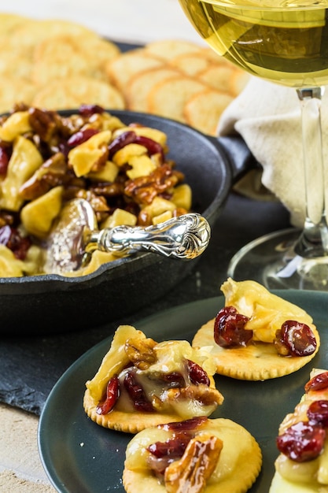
Input: depth of the melted cheese at (262, 308)
[centimeters] Format: JSON
Output: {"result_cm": 47.2}
Input: Depth of the red cranberry at (302, 441) from the viewer (centimeters)? Format: JSON
Output: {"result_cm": 38.7}
Input: What is the depth value of pixel (231, 381) (centimeters)? Format: JSON
Output: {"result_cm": 46.0}
Input: Are the camera and the pecan half at (197, 394) separated by more than 70 cm? Format: JSON
Output: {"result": false}
